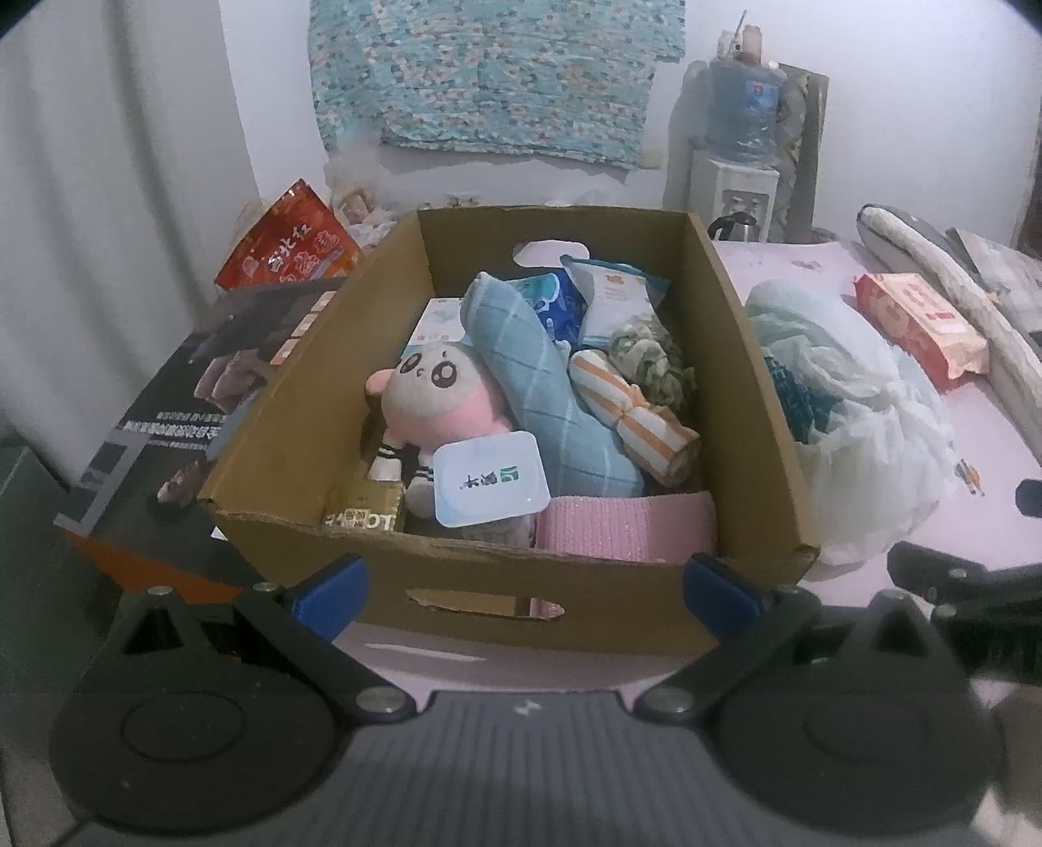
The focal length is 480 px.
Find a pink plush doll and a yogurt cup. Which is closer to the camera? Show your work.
Pink plush doll: pixel (429, 391), depth ≈ 30.2 cm
Yogurt cup: pixel (488, 483), depth ≈ 25.1 cm
Comparison: 25.1 < 30.2
Answer: yogurt cup
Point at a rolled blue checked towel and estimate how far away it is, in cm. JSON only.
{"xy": [541, 385], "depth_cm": 29.1}
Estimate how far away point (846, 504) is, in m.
0.231
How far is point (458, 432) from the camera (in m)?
0.299
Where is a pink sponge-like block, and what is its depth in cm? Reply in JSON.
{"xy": [626, 528], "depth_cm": 26.1}
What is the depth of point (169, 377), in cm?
55.2
